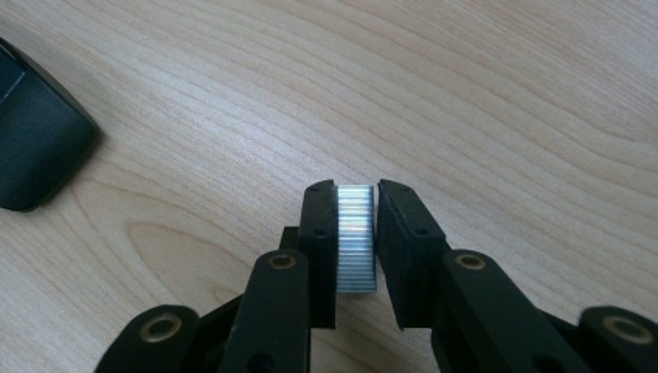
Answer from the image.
[request] Find the depth of the staple strip. No need to be exact. Write numbers in words.
[reply] Ten centimetres.
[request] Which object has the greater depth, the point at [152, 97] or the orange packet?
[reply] Not in frame.
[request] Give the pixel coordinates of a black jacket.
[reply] No black jacket in view.
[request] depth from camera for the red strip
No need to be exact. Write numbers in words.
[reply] Red strip not visible.
[request] Based on this photo, what's the distance between the point at [196, 123] and the point at [419, 165]? No need to be exact. Write numbers in words.
[reply] Nine centimetres.
[request] What is the depth value of the point at [610, 268]? No need to be exact. Write numbers in words.
[reply] Twelve centimetres.
